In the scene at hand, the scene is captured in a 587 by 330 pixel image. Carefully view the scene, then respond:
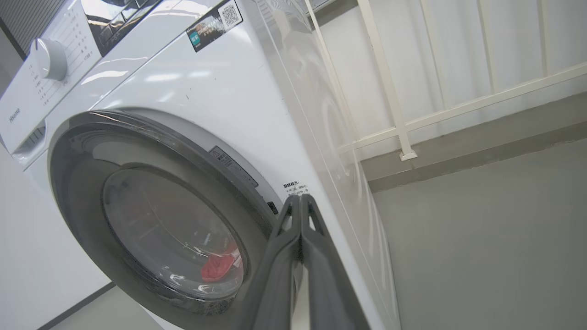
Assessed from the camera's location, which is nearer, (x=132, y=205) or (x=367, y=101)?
(x=132, y=205)

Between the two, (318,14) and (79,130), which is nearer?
(79,130)

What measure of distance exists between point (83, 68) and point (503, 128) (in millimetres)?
1462

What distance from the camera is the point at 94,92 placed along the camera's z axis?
12.16 inches

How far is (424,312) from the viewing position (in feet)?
1.847

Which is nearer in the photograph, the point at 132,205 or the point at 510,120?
the point at 132,205

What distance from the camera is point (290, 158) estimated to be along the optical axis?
279 millimetres

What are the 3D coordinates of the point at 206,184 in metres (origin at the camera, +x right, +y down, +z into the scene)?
(-0.104, 0.000, 0.270)

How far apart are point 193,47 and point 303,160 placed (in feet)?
0.580

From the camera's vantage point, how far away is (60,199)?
382 millimetres

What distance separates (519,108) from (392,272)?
1.099 metres

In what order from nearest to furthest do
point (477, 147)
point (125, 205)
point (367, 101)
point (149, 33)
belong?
point (149, 33)
point (125, 205)
point (477, 147)
point (367, 101)

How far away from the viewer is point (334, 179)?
1.141 feet

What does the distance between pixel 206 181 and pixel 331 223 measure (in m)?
0.170

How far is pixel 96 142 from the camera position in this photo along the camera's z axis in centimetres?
29.7

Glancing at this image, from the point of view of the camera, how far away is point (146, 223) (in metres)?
0.500

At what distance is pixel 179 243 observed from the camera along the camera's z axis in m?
0.544

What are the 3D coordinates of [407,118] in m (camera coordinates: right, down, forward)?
(0.600, -0.345, 1.174)

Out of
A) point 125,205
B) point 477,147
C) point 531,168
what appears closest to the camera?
point 125,205

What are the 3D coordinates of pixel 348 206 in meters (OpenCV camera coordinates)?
(0.097, 0.040, 0.392)

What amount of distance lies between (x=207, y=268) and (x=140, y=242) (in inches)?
6.20

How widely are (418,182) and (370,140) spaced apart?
32.5cm

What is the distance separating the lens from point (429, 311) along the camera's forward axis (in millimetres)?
560
